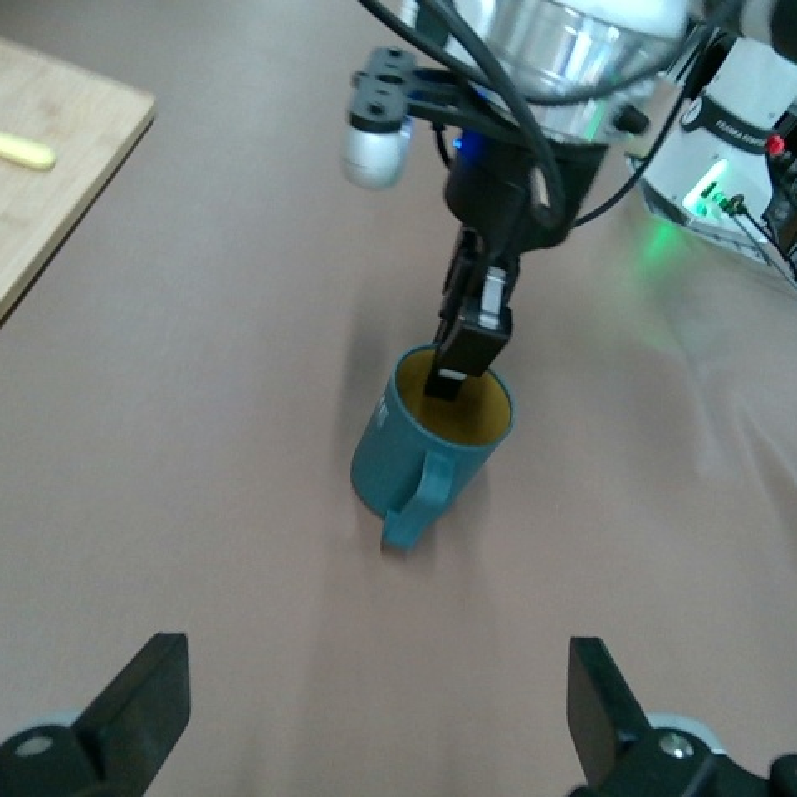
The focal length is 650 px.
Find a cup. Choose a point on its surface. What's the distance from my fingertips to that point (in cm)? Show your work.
Where the fingertips would meet: at (379, 648), depth ≈ 16.4 cm
Cup: at (424, 447), depth ≈ 35.7 cm
Forward = object depth − fingertip depth = 35.7 − 16.4 = 19.3 cm
Right of the fingertips ≈ 1.2 cm
Down from the fingertips ≈ -3.9 cm
Distance = √(forward² + right² + down²) = √(19.3² + 1.2² + (-3.9)²) = 19.7 cm
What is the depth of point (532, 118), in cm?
26.8
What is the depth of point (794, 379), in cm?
76.8
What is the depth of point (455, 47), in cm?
26.2
